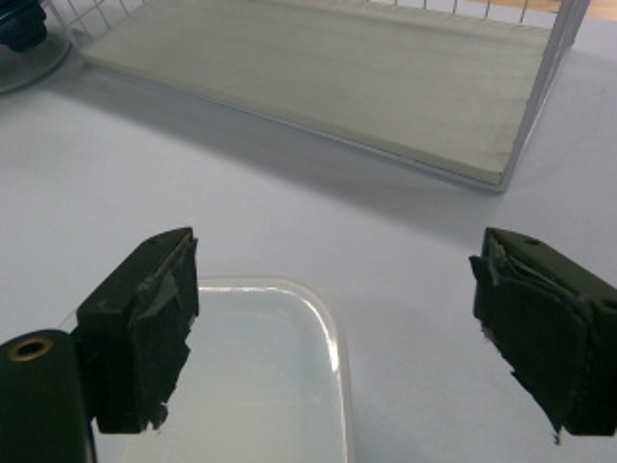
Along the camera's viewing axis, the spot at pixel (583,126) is 0.267 m out.
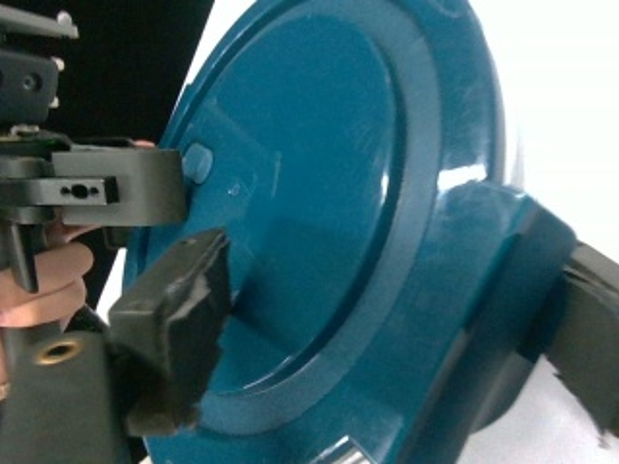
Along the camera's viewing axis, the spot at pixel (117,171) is 0.130 m out.
